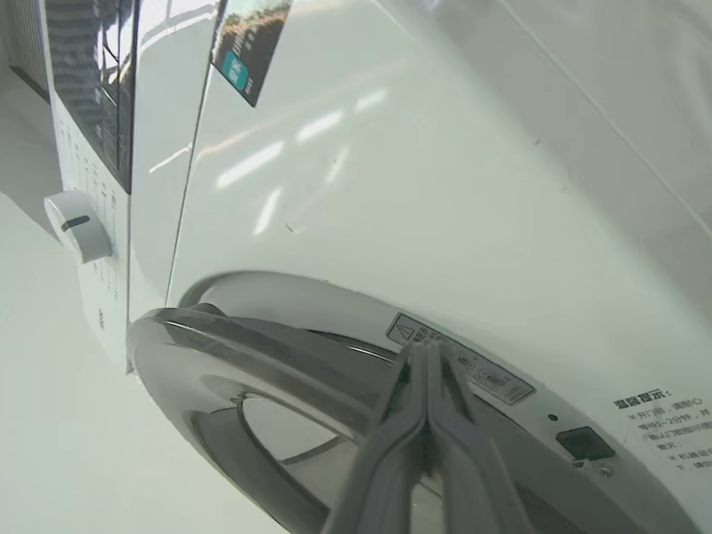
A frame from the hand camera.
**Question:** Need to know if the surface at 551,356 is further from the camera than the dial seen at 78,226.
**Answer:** Nope

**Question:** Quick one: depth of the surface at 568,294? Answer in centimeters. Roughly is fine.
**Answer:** 14 cm

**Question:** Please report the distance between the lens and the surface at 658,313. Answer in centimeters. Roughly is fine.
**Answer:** 13 cm

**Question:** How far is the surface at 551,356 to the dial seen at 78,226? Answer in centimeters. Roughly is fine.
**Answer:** 35 cm

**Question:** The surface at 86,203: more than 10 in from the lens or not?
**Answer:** Yep

